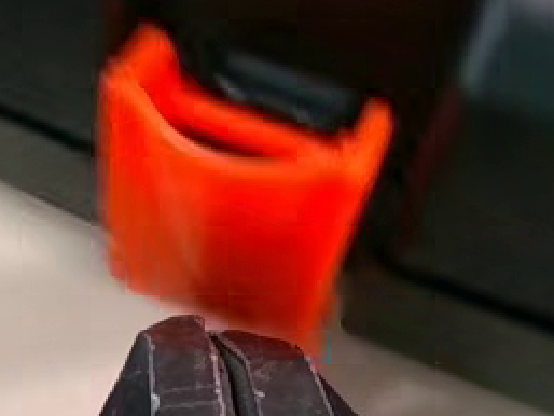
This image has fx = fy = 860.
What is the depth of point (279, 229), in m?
0.093
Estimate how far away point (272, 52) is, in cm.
9.6
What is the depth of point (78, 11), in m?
0.096
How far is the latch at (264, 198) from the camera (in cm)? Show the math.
True size ≈ 3.1 cm
Endpoints: (99, 143), (356, 230)
Apparent size = √((356 − 99)² + (230 − 143)²) = 271 px
Depth = focal length × true size ÷ apparent size = 860 × 3.1 ÷ 271 = 9.8 cm
